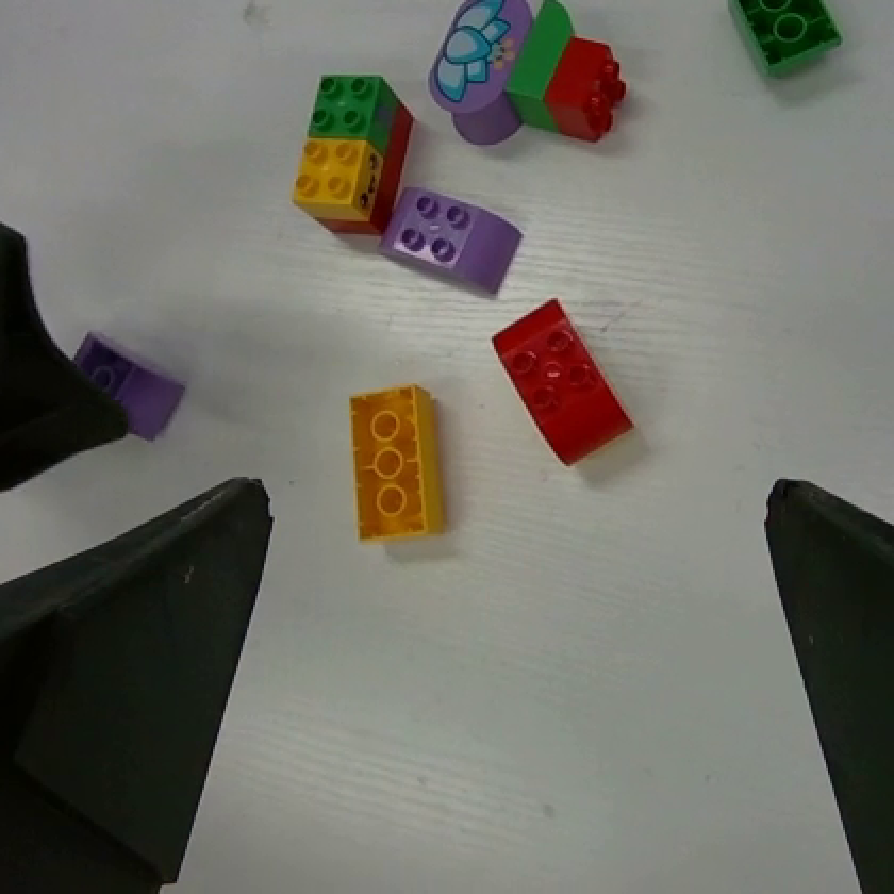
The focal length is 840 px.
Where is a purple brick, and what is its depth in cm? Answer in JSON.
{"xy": [452, 235], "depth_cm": 37.0}
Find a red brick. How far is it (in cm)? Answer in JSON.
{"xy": [560, 379], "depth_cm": 32.2}
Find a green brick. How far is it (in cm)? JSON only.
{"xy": [784, 13], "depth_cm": 35.0}
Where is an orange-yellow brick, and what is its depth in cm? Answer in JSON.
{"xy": [394, 460], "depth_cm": 36.2}
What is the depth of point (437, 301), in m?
0.386
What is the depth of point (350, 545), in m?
0.373
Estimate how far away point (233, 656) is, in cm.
13.6
